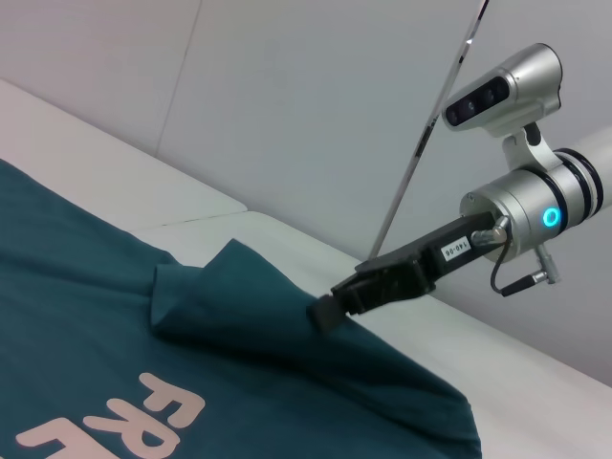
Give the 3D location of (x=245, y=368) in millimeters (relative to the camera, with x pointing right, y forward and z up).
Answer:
(-40, 429, -99)

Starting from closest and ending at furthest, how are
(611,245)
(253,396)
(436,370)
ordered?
1. (253,396)
2. (436,370)
3. (611,245)

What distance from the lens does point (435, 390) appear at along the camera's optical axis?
431mm

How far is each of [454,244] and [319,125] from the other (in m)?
0.450

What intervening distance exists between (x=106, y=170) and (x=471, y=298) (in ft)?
1.660

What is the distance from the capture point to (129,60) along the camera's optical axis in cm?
92.0

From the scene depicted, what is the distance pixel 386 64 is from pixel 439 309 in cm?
32.2

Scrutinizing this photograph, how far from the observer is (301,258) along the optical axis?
723mm

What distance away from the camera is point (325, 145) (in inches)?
31.89

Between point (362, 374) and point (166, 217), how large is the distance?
1.115 ft

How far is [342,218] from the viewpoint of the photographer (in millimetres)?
818

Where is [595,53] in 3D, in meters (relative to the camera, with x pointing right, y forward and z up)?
(0.330, 0.657, 0.202)

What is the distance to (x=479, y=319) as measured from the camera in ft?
2.507

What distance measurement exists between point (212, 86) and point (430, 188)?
35.7 cm

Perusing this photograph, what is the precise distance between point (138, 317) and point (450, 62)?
1.641ft

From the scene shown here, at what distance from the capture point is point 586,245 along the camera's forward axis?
2.296ft

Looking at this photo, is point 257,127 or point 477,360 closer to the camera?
point 477,360

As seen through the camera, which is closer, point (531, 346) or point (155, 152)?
point (531, 346)

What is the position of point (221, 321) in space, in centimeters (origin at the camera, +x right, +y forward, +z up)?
(-5.6, 41.9, -6.3)

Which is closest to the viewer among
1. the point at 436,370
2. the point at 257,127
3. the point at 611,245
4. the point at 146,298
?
the point at 146,298

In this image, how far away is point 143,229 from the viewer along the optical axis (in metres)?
0.620

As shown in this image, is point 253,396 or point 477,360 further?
point 477,360

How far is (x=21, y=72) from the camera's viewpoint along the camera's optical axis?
39.38 inches
